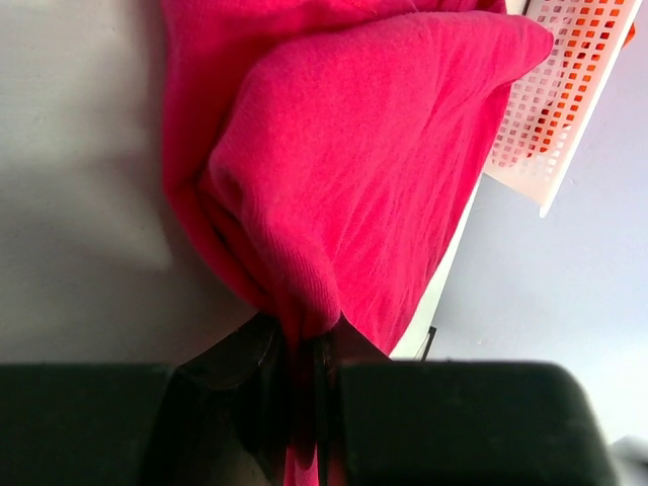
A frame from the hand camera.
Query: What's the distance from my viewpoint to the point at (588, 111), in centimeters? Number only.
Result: 42.8
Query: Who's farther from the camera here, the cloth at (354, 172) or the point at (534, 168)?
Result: point at (534, 168)
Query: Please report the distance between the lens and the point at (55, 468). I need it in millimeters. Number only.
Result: 29
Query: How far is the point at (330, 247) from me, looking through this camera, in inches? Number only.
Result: 5.3
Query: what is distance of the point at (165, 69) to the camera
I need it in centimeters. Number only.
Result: 7.7
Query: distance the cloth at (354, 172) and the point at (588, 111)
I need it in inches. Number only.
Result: 17.1
